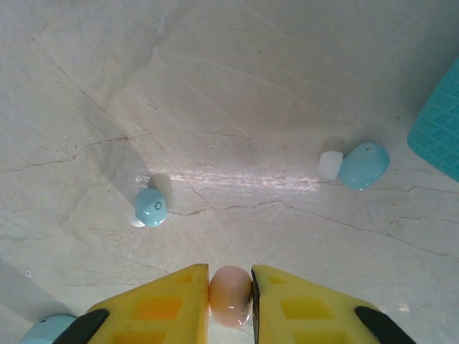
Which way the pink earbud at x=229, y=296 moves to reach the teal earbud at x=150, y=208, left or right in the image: left.
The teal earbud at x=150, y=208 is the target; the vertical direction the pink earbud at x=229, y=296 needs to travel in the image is up.
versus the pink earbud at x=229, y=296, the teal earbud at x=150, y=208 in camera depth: farther
